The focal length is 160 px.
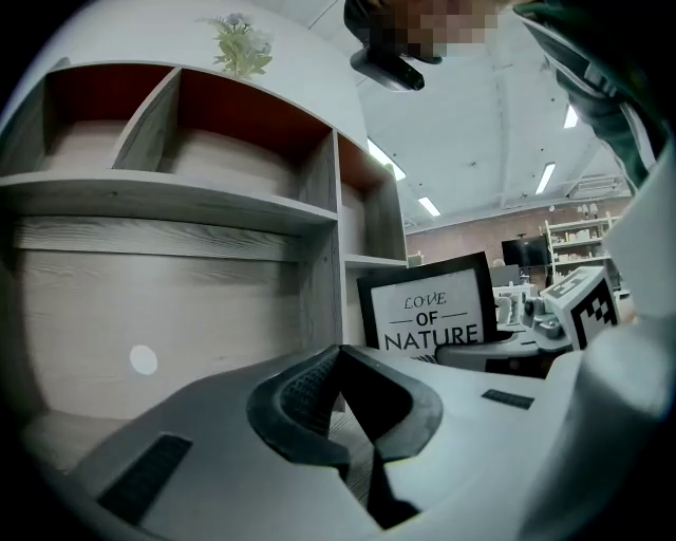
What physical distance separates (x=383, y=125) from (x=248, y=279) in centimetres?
247.3

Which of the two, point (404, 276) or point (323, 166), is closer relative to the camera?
point (404, 276)

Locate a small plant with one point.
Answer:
(240, 45)

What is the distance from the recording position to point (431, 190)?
124.60 inches

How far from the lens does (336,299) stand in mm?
258

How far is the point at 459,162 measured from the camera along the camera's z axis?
7.078 ft

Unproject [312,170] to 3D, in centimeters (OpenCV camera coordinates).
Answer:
(-5.9, -22.2, 32.0)

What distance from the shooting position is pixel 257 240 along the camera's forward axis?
0.28m

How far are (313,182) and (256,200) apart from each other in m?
0.18

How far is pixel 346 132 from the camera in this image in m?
0.52

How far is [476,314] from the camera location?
5.56 inches

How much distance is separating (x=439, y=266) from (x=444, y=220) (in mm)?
5624

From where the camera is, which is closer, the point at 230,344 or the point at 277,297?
the point at 230,344

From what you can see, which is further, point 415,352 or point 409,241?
point 409,241

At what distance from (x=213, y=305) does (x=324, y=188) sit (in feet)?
0.95

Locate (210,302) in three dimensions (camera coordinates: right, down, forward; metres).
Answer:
(-0.216, 0.055, 0.225)

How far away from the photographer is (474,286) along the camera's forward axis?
146 millimetres

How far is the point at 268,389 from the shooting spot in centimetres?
5.2
